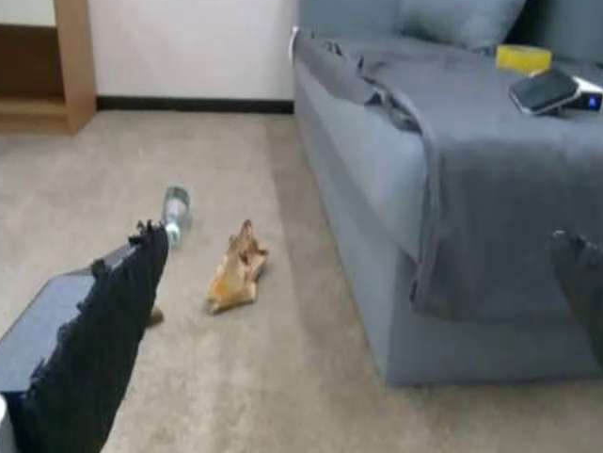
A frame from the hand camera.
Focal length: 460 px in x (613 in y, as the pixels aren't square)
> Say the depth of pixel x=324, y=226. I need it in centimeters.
114 cm
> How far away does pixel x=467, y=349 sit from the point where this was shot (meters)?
0.66 m
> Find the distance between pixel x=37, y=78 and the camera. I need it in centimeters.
183 cm
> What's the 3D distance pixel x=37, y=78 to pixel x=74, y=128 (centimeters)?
32 cm
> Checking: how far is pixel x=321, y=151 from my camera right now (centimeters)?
117 cm
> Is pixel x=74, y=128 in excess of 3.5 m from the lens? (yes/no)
no
